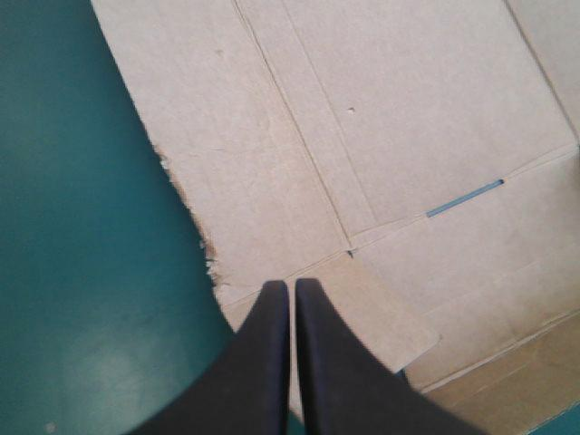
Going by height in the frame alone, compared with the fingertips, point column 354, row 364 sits lower.
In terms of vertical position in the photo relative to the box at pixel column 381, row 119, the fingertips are further down.
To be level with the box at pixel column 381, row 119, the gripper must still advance 22.1 cm.
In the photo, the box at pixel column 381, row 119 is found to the right of the gripper.
